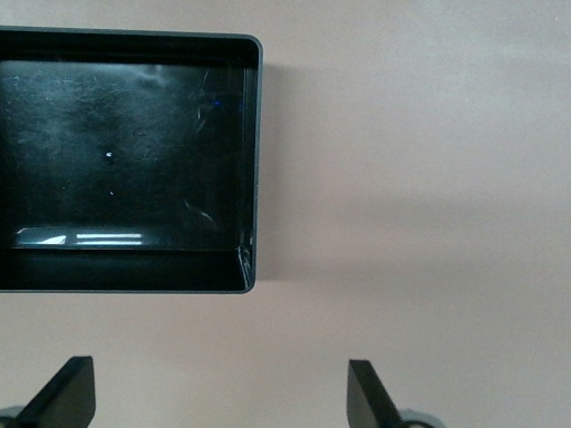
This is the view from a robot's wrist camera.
wrist view, how much up or down to line the jaws with the shallow rectangular black plastic box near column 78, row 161 (mm)? Count down as positive. -81
Is the shallow rectangular black plastic box sitting left or right of the fingertips? left
Given the gripper's current pointing direction, how far ahead of the fingertips is the shallow rectangular black plastic box (mm)? 339
